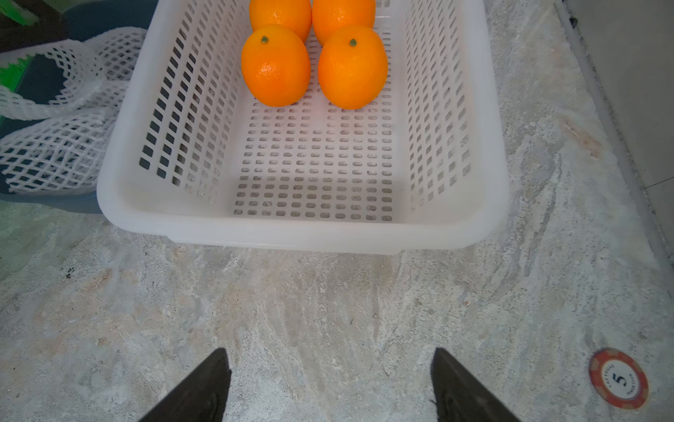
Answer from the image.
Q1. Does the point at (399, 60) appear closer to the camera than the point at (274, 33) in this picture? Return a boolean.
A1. false

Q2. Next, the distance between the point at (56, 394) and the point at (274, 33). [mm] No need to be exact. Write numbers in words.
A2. three hundred ninety-eight millimetres

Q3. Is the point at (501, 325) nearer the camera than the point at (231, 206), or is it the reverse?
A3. the point at (501, 325)

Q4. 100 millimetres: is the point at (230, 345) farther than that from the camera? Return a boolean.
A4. true

